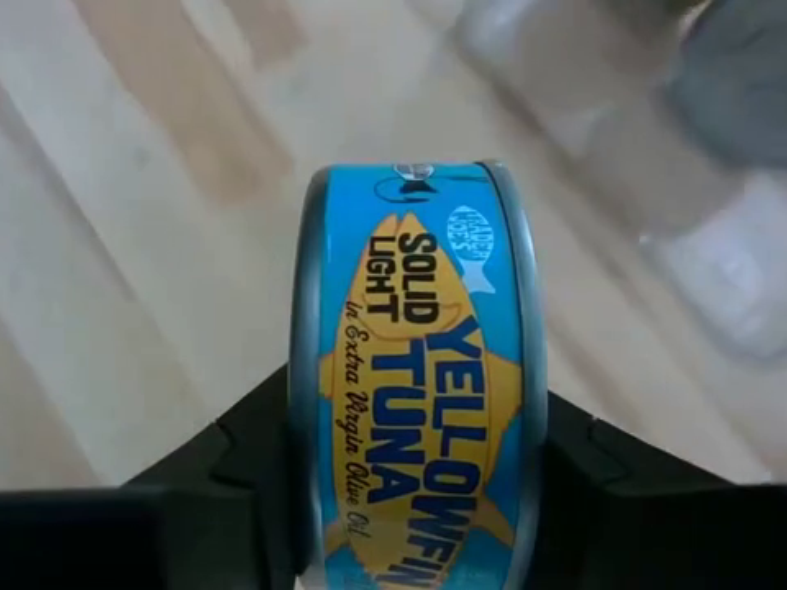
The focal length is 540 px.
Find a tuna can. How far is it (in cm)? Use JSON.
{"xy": [418, 385], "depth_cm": 7.0}
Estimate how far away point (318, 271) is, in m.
0.075
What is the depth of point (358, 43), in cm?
25.4
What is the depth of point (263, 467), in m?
0.063
